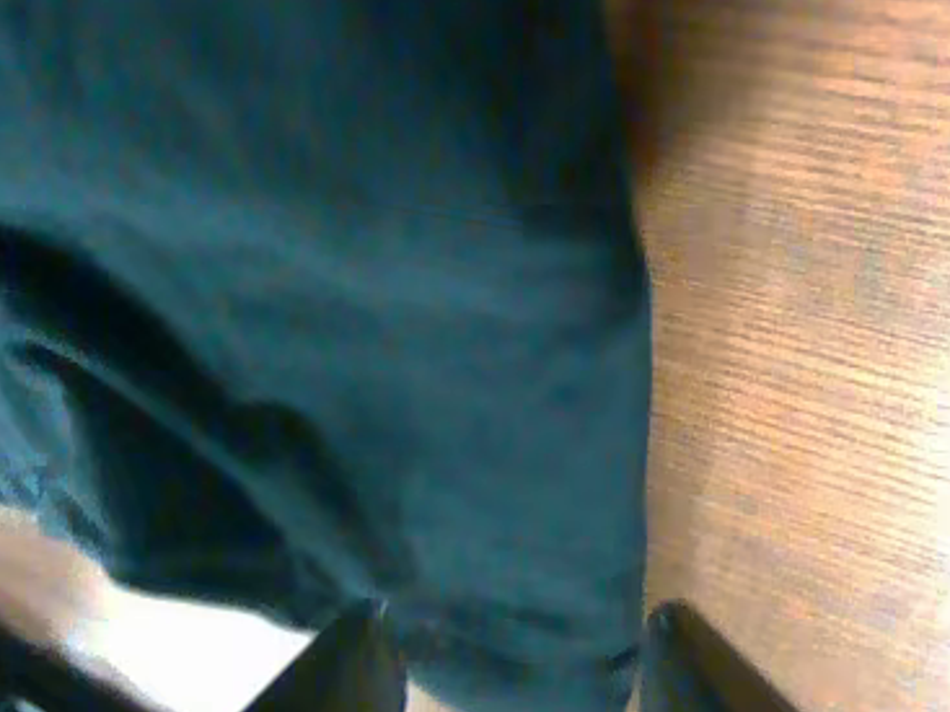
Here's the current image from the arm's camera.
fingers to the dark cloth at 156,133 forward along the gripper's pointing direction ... 5.4 centimeters
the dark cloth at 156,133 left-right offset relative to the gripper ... Left: 5.4 centimeters
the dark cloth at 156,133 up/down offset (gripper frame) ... Up: 4.7 centimeters
